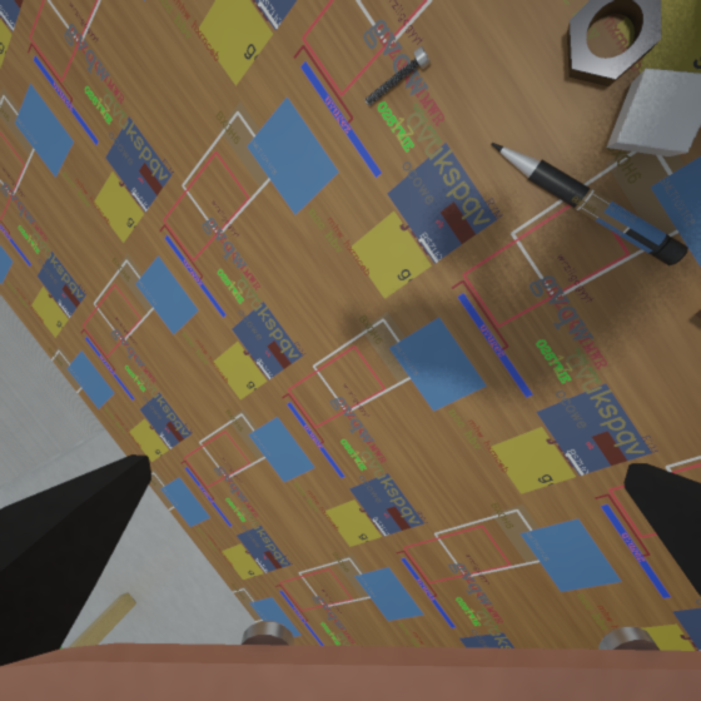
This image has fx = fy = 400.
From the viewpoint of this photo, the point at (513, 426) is 26.6 cm away.
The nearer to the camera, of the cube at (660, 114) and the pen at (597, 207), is the cube.
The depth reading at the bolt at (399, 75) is 21.6 cm.
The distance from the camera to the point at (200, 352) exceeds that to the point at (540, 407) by 9.7 cm.
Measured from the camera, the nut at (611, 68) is 17.5 cm away.
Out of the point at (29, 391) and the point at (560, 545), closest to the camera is the point at (560, 545).
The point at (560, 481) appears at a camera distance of 26.7 cm.
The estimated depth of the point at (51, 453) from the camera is 157.6 cm.
